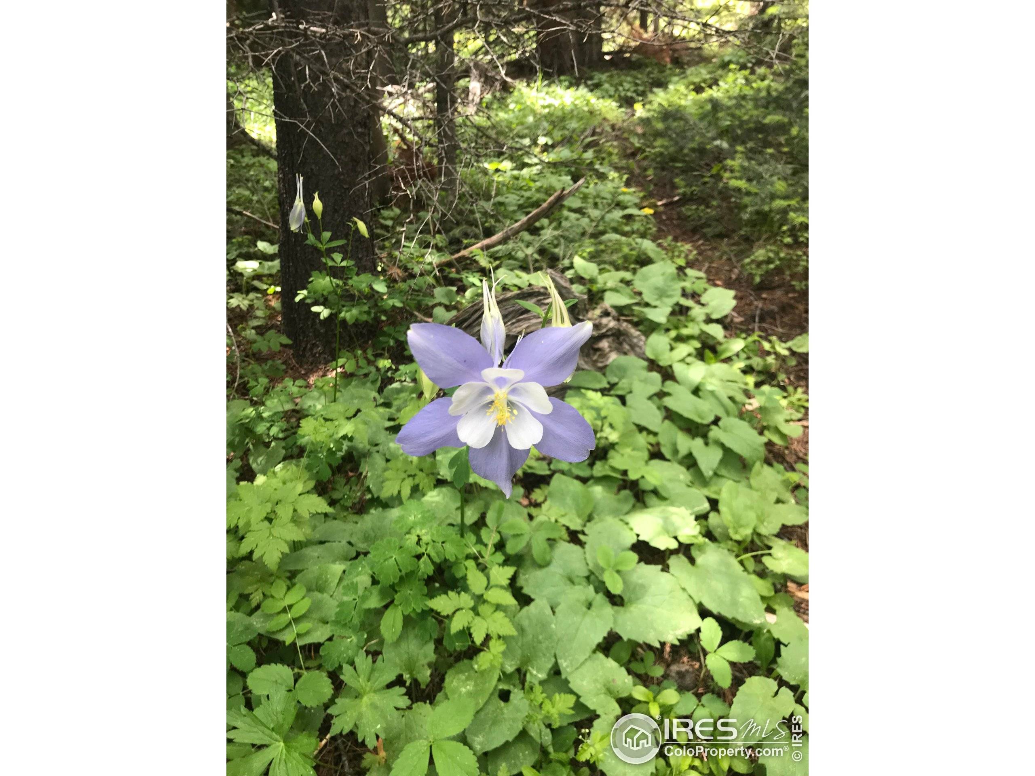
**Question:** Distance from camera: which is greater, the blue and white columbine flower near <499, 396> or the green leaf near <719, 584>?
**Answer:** the green leaf

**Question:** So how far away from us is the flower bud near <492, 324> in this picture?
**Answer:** 0.248 m

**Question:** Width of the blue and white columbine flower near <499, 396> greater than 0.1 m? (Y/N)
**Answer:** N

